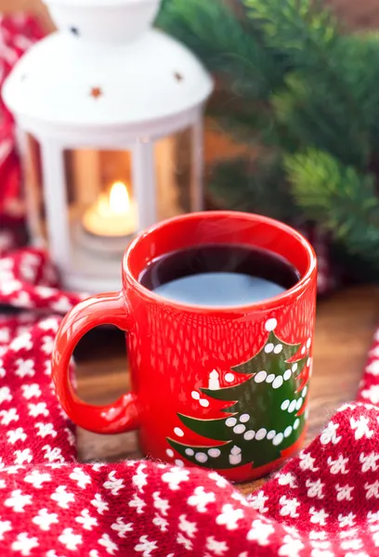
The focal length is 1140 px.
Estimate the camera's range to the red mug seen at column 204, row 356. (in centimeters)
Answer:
Around 46.8 centimeters.
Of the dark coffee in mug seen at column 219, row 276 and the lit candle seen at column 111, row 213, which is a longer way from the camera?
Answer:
The lit candle, by depth.
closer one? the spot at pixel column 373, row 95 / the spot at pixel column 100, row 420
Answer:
The spot at pixel column 100, row 420 is in front.
